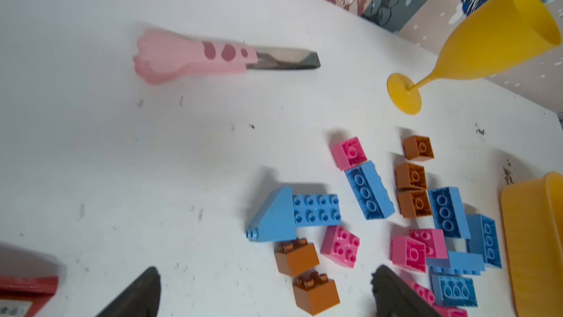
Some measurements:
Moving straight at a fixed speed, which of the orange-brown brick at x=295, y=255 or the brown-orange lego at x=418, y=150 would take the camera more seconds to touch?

The brown-orange lego.

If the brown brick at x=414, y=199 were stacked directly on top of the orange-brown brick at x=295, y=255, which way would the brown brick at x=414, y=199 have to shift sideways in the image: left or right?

Left.

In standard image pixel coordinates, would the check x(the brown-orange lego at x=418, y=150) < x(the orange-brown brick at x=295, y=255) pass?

No.

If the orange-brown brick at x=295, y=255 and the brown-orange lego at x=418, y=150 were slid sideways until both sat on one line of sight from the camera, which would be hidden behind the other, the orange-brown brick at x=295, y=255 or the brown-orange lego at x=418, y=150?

The brown-orange lego.

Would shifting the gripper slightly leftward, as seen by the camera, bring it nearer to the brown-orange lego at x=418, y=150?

No.

